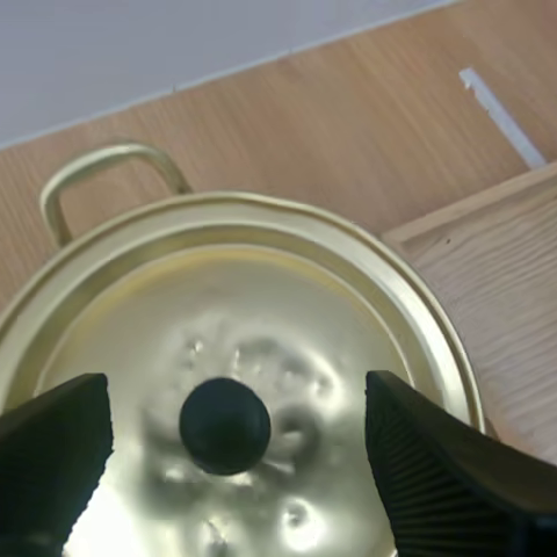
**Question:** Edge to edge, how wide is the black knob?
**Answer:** roughly 2.5 centimetres

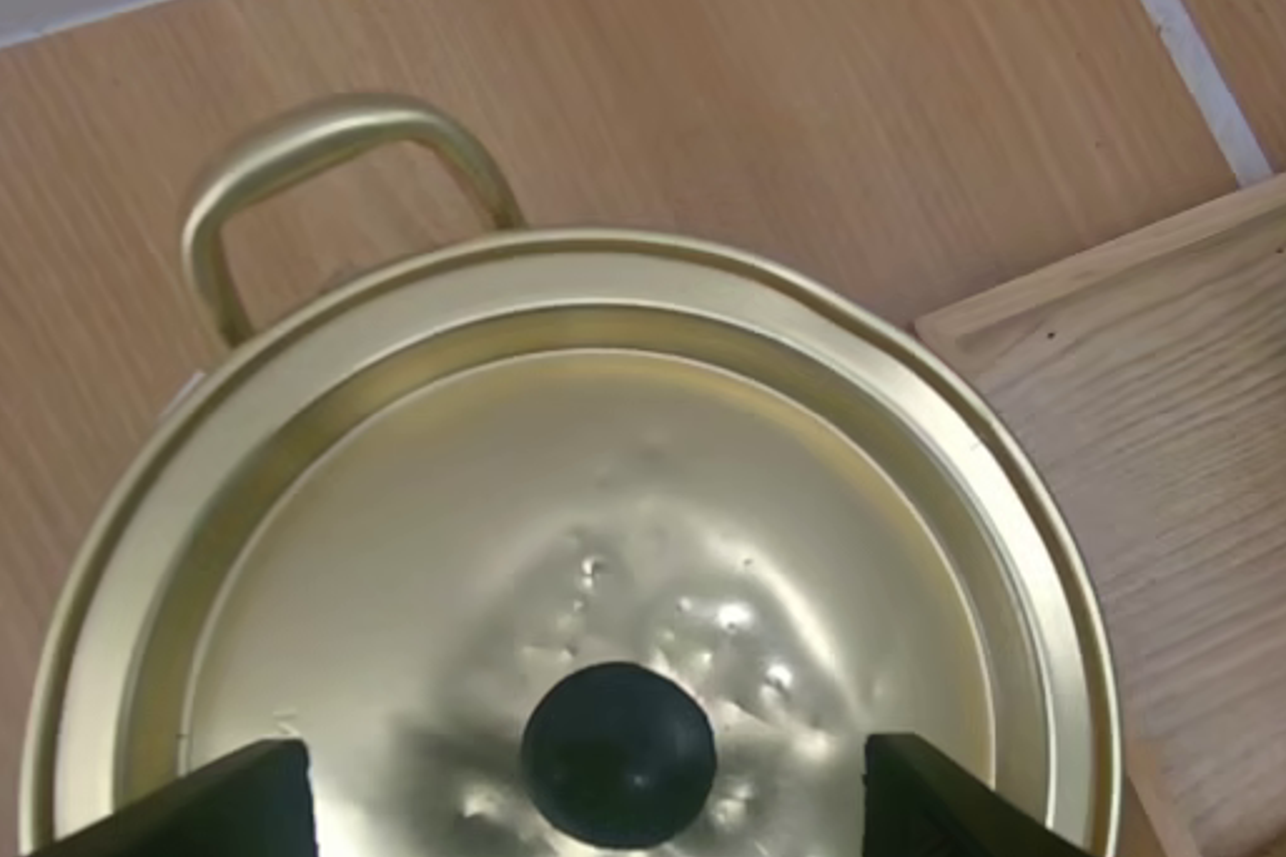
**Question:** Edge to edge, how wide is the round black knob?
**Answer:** roughly 2.9 centimetres

